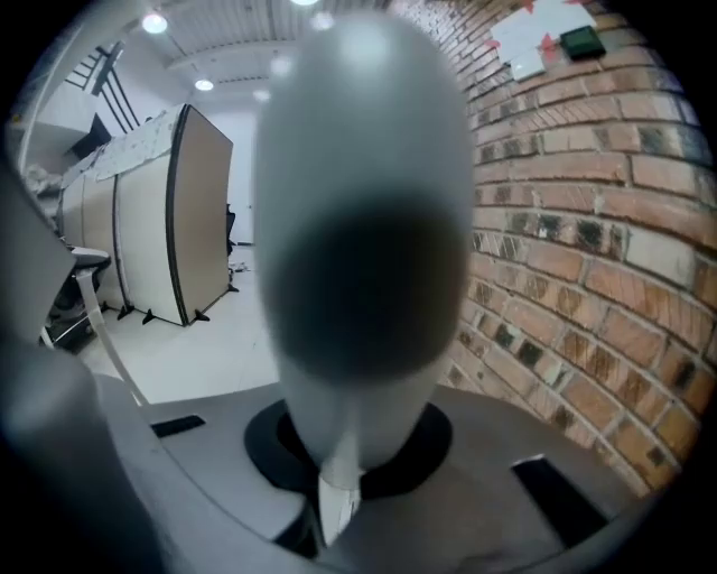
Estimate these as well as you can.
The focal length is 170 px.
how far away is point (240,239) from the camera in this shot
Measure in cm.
Somewhere near 474.1 cm.

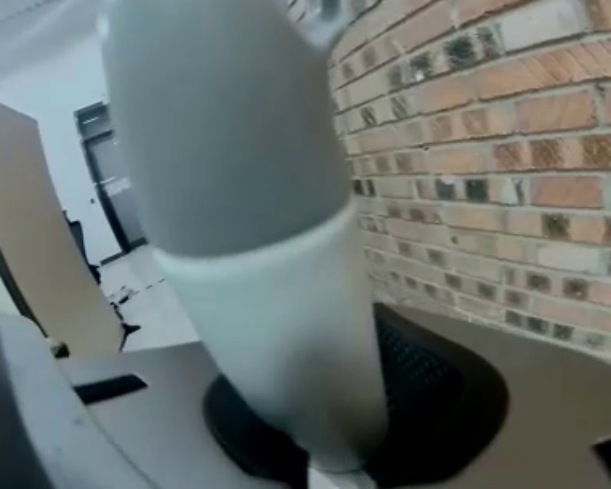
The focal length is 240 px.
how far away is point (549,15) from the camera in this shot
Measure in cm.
Somewhere near 10.6 cm.

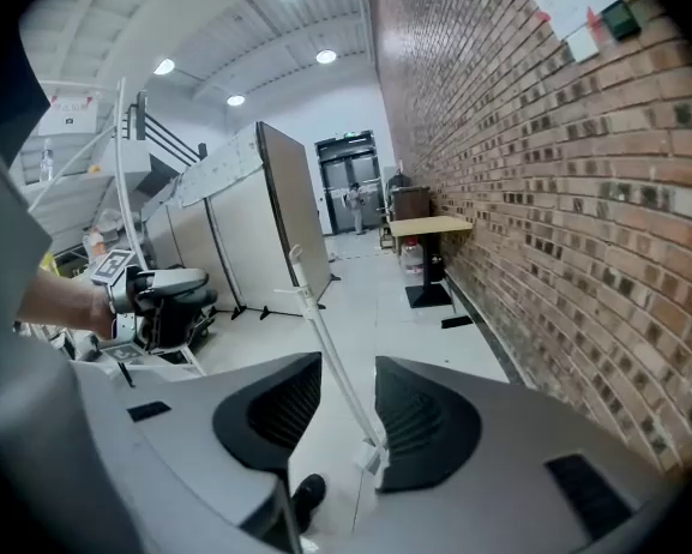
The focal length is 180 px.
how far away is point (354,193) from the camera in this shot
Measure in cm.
Somewhere near 510.1 cm.

